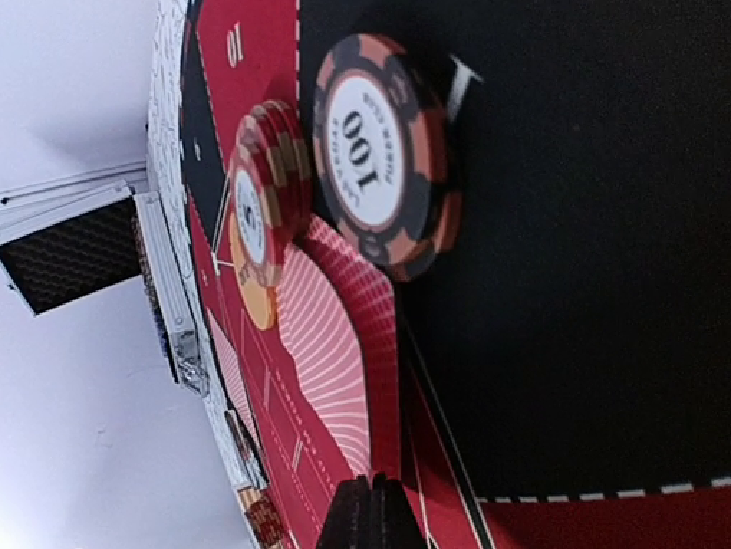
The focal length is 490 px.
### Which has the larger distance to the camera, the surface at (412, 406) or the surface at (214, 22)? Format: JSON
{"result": "surface at (214, 22)"}

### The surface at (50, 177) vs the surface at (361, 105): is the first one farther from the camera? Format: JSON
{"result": true}

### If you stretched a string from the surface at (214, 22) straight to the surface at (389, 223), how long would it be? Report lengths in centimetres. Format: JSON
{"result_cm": 14.9}

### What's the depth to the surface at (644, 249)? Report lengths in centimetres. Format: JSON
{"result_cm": 4.7}

